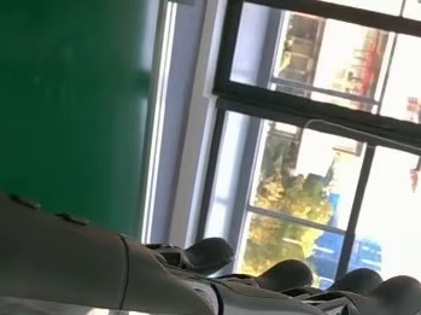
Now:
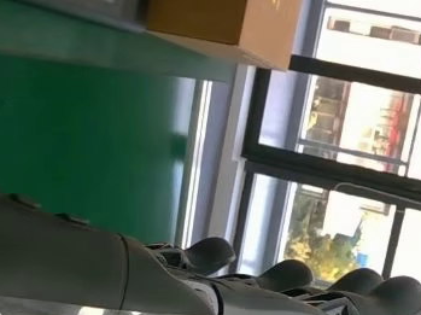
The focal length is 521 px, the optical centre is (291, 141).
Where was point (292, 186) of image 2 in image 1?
[265, 125]
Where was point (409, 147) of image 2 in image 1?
[382, 89]
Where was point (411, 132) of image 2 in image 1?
[384, 73]
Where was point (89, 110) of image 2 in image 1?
[43, 27]
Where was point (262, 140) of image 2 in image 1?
[234, 77]
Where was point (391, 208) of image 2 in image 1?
[363, 146]
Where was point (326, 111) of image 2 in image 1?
[299, 52]
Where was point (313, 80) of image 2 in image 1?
[286, 19]
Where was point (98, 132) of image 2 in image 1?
[54, 51]
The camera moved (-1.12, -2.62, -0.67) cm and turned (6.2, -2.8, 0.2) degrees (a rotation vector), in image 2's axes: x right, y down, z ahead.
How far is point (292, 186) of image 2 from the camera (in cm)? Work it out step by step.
In image 1: (265, 125)
Lens distortion: small
With the camera's turn undone = (265, 125) rotated by (-6.2, 2.8, -0.2) degrees = (291, 182)
Shift in y = 182 - 186 = -4 px, too small to triangulate
Estimated depth: about 309.8 cm
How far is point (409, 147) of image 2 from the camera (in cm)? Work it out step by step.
In image 1: (382, 89)
Lens distortion: small
With the camera's turn undone = (382, 89) rotated by (-6.2, 2.8, -0.2) degrees = (408, 145)
Shift in y = 145 - 147 = -2 px, too small to triangulate
Estimated depth: about 290.9 cm
